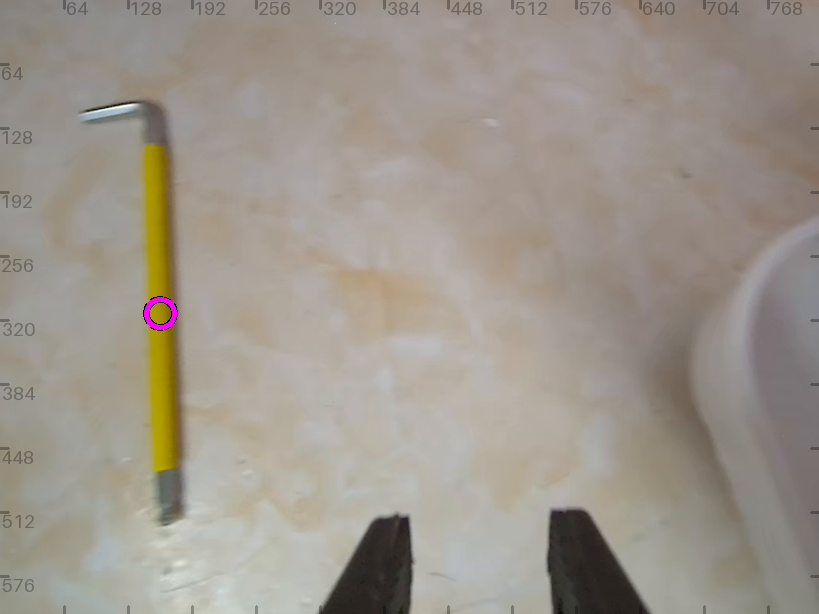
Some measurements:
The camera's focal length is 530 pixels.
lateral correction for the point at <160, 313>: Left.
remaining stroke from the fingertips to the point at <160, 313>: 0.139 metres.
